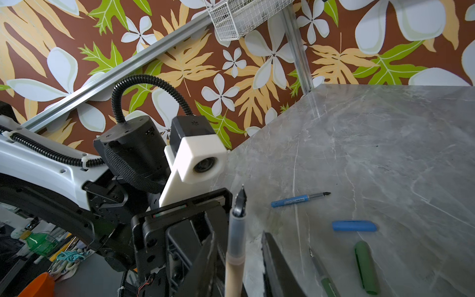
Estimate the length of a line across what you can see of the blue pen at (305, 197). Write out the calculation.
Physical size ≈ 12.1 cm
Opposite edges: (271, 205), (330, 192)
Apparent size = √((330 - 271)² + (205 - 192)²) = 60 px
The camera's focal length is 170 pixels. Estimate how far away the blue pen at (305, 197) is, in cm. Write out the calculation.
Depth = focal length · physical size / apparent size = 170 · 12.1 / 60 = 34.3 cm
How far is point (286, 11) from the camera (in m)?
0.620
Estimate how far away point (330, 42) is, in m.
0.575
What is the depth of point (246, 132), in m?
0.746
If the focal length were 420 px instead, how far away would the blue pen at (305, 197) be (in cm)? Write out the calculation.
Depth = focal length · physical size / apparent size = 420 · 12.1 / 60 = 84.7 cm
